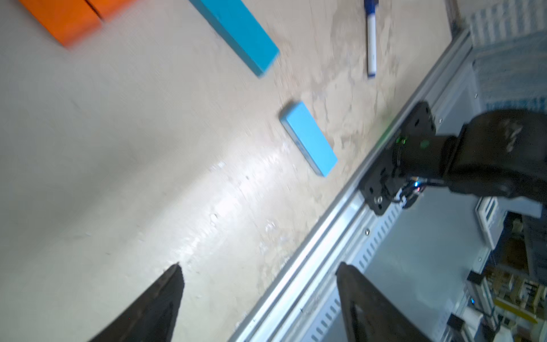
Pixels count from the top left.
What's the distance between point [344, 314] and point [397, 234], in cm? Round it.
About 32 centimetres apart.
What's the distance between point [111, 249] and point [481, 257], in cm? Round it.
About 84 centimetres apart.
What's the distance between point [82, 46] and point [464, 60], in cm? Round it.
About 60 centimetres apart.
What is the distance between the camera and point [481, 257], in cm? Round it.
Somewhere near 53 centimetres.
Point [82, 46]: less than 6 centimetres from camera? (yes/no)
no
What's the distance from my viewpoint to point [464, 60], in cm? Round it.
Roughly 39 centimetres from the viewpoint.
